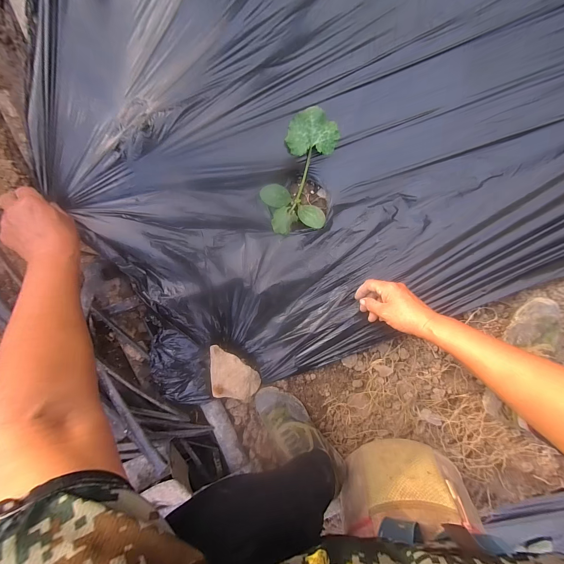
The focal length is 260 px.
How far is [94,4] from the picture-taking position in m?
0.381

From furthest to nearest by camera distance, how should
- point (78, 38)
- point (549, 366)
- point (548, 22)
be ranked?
point (548, 22) > point (78, 38) > point (549, 366)

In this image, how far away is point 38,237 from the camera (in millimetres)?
336

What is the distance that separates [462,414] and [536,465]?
0.224m

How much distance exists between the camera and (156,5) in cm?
39.7

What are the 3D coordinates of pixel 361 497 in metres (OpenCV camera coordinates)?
(0.145, 0.397, 0.484)

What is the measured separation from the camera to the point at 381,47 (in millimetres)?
444

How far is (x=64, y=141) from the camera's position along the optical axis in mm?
400

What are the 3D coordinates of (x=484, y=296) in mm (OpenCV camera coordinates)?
(388, 28, 506)

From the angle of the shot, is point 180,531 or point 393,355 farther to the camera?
point 393,355

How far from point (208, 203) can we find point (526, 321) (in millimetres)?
611

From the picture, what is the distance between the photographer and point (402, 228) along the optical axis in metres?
0.528

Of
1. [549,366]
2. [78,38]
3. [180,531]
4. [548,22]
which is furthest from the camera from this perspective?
[548,22]

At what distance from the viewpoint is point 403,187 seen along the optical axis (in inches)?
20.51

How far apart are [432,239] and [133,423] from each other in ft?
2.197

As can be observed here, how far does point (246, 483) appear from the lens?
0.314 m

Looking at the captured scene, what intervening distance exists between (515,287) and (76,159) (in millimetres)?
800

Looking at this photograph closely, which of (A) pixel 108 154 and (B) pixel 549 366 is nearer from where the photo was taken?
(B) pixel 549 366

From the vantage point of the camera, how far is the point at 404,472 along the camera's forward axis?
480 millimetres

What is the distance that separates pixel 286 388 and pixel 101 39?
663mm

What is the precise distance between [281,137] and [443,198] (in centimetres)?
33.8

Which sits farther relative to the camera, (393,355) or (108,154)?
(393,355)

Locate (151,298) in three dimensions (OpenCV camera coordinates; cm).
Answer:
(-22.0, 2.8, 44.4)
